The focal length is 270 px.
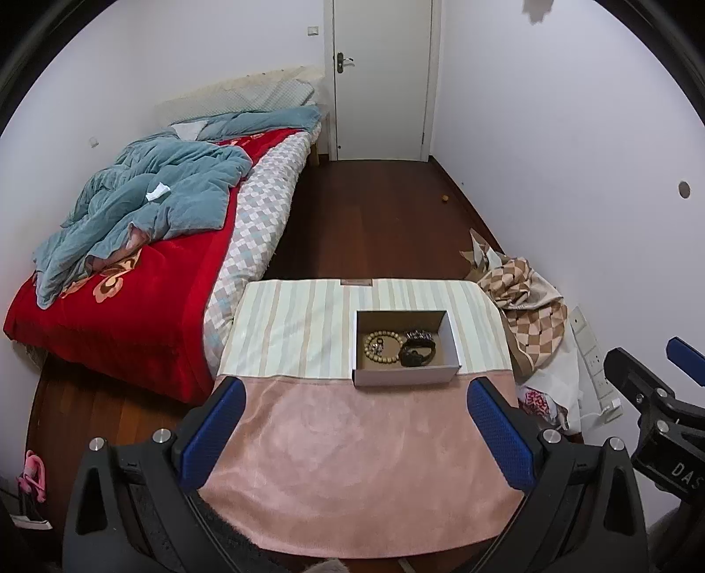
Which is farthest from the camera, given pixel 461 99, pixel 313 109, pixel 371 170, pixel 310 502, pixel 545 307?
pixel 371 170

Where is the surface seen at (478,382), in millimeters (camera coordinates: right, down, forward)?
(51, 35, 100)

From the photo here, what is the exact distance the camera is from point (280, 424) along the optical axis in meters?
0.41

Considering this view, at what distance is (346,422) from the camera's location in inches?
16.42

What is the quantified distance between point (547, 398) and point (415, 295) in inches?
22.52

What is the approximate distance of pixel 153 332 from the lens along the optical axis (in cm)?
48.4

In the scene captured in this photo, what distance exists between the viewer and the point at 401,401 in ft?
1.45

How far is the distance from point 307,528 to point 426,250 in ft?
4.40

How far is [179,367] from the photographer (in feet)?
1.74

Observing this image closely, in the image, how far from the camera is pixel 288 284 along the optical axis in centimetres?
61.9

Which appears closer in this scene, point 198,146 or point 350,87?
point 198,146

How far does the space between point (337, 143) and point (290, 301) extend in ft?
6.79

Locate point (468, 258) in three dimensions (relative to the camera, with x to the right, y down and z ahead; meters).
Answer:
(0.484, -0.177, 1.073)

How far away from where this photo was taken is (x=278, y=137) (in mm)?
1317

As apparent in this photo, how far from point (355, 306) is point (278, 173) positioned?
0.77 m

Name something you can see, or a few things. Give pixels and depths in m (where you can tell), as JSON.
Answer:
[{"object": "small open cardboard box", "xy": [452, 342], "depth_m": 0.447}, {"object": "beige bead bracelet", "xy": [382, 347]}, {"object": "bed", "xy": [132, 273], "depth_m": 0.578}, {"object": "closed door", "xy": [381, 79], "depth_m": 1.655}, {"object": "cloth-covered table", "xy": [353, 463], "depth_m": 0.370}, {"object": "black watch", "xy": [417, 354], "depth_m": 0.472}]

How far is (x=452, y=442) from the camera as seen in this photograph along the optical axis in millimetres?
387

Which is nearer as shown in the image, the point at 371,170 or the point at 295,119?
the point at 295,119
